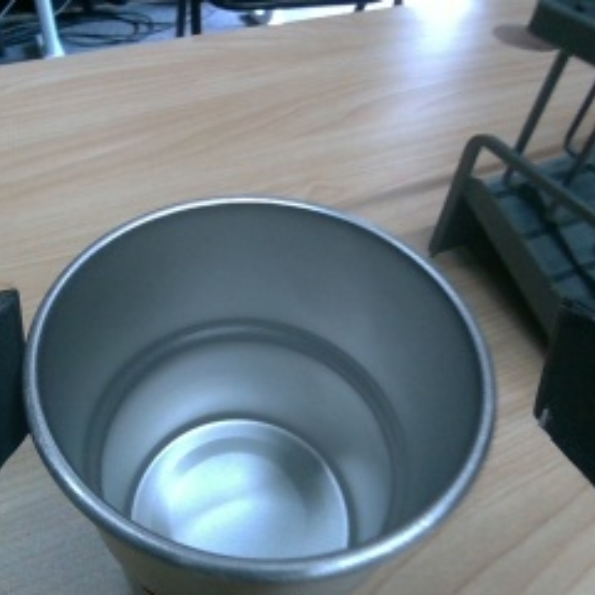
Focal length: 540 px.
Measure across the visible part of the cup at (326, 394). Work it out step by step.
True size ≈ 7.1 cm
Endpoints: (26, 399), (492, 392)
Size in the image = sqrt((492 - 26)^2 + (399 - 392)^2) = 466 px
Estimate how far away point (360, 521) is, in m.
0.13
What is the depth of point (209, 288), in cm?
13.1
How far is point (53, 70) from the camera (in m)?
0.34
